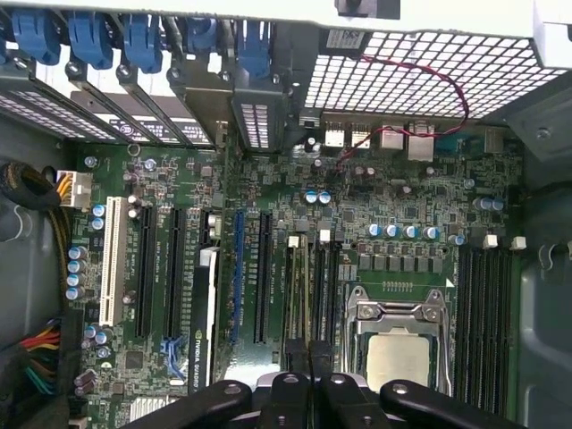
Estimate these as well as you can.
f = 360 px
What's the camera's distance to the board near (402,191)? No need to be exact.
About 25cm.

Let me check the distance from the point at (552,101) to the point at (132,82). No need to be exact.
About 20cm.

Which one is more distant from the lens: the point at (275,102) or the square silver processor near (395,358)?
The square silver processor near (395,358).

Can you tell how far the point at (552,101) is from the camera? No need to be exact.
About 18cm.

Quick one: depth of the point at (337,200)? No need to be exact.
About 25cm.

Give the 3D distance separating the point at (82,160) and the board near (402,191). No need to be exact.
About 23cm.

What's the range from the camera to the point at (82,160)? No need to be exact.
About 25cm.

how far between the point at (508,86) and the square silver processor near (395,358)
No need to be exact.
About 18cm.

